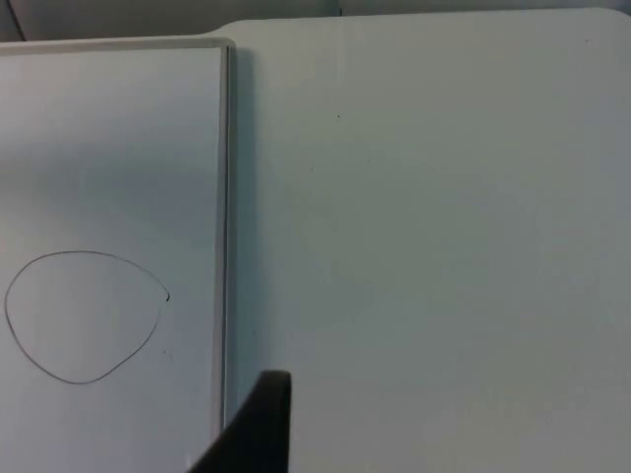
Estimate how far from the lens the spot at 34,430 is. A rough figure will do. The range from the camera to the spot at 34,430 is 384 millimetres.
Say the depth of the spot at 564,380. A rough figure will do. Relative to the camera, the spot at 564,380 sits at a depth of 407 millimetres.
What's the spatial distance between the spot at 513,225 and the spot at 496,318? A rough figure will do. In the real scene, the spot at 513,225 and the spot at 496,318 are separated by 97 millimetres, point to point.
How far off is the spot at 315,115 from whoever took this picture? A rough figure will do. Judging by eye, the spot at 315,115 is 595 millimetres from the camera.
